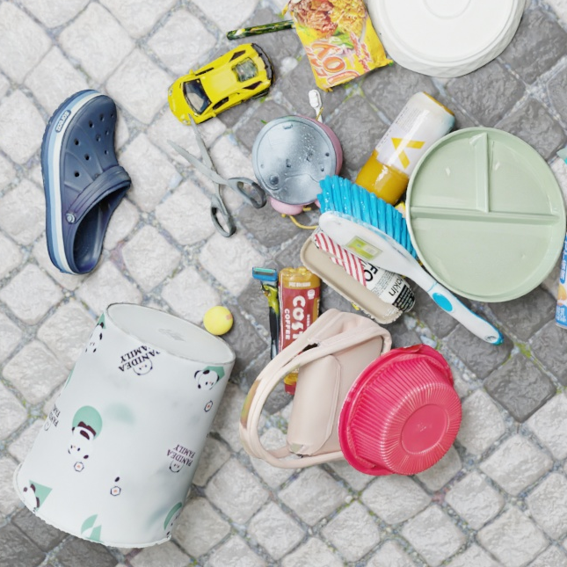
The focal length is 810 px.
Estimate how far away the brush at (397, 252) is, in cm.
104.7
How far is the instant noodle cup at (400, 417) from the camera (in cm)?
107.5
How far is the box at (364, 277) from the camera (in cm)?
106.6
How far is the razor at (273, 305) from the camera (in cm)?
113.7
